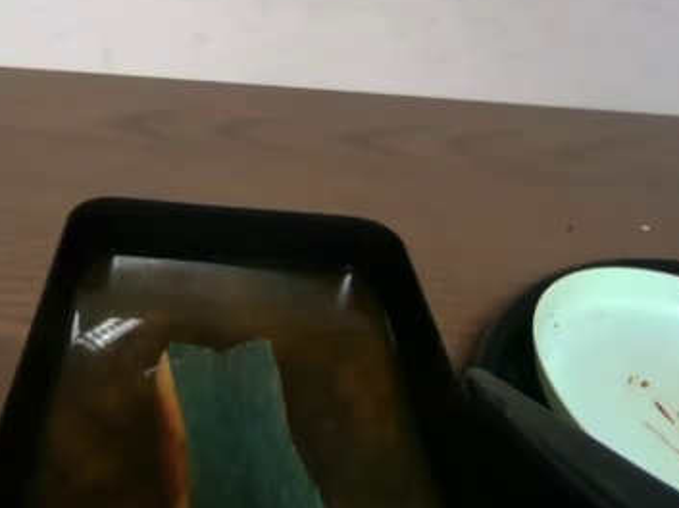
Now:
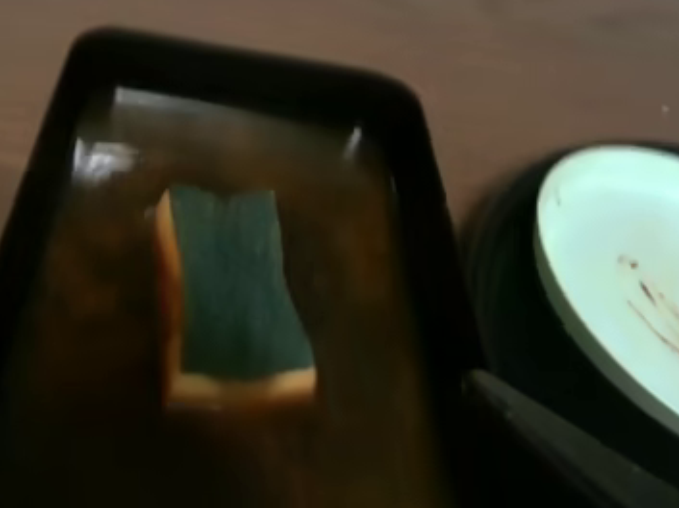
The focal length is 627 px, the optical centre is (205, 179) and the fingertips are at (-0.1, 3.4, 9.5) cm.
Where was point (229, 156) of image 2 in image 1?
[226, 311]
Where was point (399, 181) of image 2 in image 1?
[393, 320]
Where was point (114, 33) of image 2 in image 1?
[108, 204]
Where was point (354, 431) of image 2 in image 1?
out of view
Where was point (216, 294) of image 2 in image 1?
[221, 449]
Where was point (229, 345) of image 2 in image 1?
[238, 502]
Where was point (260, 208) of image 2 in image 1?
[258, 360]
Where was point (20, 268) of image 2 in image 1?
[22, 439]
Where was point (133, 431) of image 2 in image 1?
out of view
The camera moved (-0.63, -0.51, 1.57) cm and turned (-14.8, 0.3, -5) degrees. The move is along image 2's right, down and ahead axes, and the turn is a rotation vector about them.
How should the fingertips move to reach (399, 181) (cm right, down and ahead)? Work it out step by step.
Same point in image 1: (393, 320)
Lens distortion: small
Without the rotation = (393, 320) rotated by (14.8, -0.3, 5) degrees = (379, 171)
Shift in x = 379 - 399 = -20 px
Pixels from centre = 379 - 205 = 174 px
Depth = (focal length * move right - pixels from centre * move ahead) / shift = (627 * (-0.63) - 174 * 1.57) / (-20) = (-395.01 - 273.18) / (-20) = -668.19 / (-20) = 33.4 cm
Right of the camera = (x - centre x) * depth / focal length = (399 - 205) * 33.4 / 627 = 10.3 cm
Down from the camera = (y - centre y) * depth / focal length = (181 - 179) * 33.4 / 627 = 0.1 cm
From the fingertips = (right, down, depth) - fingertips = (10.3, 0.1, 33.4) - (-0.1, 3.4, 9.5) = (10.4, -3.3, 23.9) cm
Between the fingers? no
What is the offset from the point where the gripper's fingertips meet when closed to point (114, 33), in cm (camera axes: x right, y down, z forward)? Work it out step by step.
Same point in image 1: (108, 204)
Lens distortion: small
Without the rotation = (108, 204) rotated by (14.8, -0.3, 5) degrees = (107, 31)
Shift in x = 107 - 114 = -7 px, too small to triangulate
Estimated depth ~ 33.1 cm
Right of the camera = (x - centre x) * depth / focal length = (114 - 205) * 33.1 / 627 = -4.8 cm
Down from the camera = (y - centre y) * depth / focal length = (33 - 179) * 33.1 / 627 = -7.7 cm
From the fingertips = (right, down, depth) - fingertips = (-4.8, -7.7, 33.1) - (-0.1, 3.4, 9.5) = (-4.7, -11.1, 23.6) cm
Between the fingers? no
